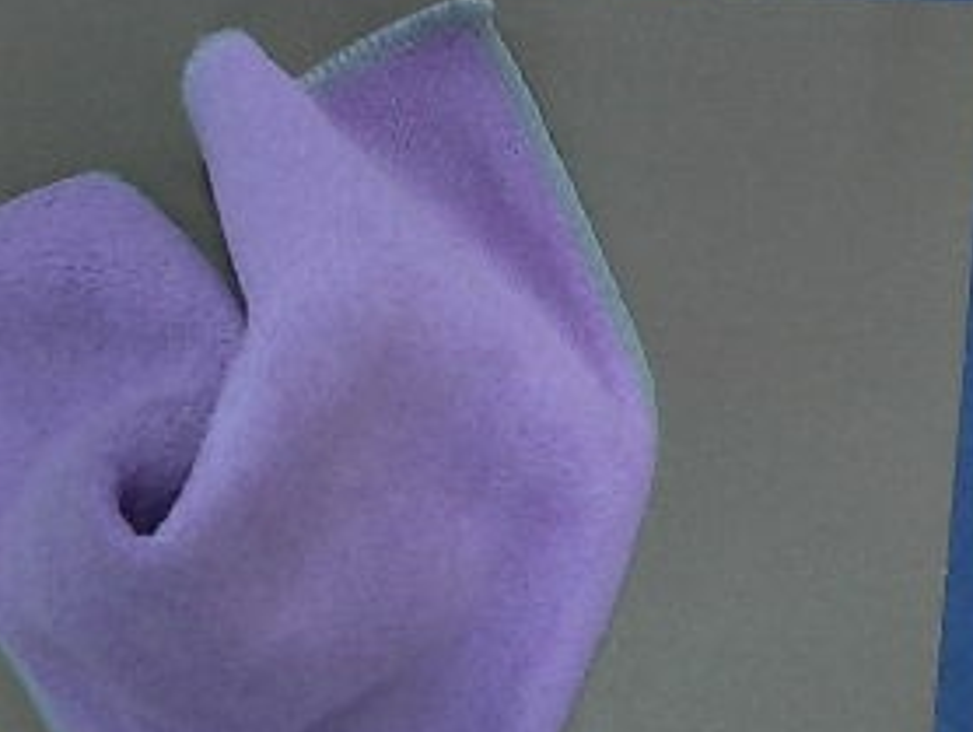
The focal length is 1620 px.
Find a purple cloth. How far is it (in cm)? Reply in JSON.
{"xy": [295, 541], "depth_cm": 28.0}
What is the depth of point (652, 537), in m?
0.347
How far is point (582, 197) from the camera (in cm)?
34.2
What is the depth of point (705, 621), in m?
0.347
